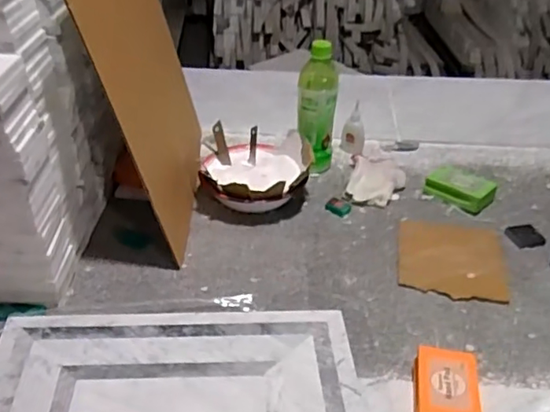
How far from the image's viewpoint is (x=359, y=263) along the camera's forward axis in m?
0.803

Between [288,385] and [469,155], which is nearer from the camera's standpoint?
[288,385]

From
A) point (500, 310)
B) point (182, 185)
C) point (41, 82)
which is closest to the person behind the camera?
point (41, 82)

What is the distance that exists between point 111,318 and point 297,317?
0.738 feet

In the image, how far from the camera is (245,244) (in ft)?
2.728

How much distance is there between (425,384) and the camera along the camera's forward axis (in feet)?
1.932

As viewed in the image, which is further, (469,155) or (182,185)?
(469,155)

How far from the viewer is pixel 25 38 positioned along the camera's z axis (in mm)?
627

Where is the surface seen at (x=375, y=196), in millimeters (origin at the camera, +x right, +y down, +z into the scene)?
(158, -13, 934)

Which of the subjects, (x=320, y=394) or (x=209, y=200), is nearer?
(x=320, y=394)

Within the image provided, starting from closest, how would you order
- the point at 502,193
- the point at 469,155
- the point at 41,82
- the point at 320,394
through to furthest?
the point at 320,394, the point at 41,82, the point at 502,193, the point at 469,155

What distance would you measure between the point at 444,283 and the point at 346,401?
26.2 centimetres

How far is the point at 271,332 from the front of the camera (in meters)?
0.656

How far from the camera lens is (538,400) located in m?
0.617

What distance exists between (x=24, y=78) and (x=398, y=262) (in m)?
0.524

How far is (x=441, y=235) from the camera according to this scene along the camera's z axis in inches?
33.99

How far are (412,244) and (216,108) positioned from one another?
1.851 ft

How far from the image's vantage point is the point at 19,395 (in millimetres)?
567

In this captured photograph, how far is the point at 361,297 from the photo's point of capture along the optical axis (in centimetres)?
74.9

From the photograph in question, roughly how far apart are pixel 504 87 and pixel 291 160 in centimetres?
63.6

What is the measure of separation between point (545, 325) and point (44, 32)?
69.1cm

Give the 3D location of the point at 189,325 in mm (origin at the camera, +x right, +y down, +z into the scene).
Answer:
(-102, 142, 665)

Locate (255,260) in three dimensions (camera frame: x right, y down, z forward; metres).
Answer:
(-0.028, 0.078, 0.803)
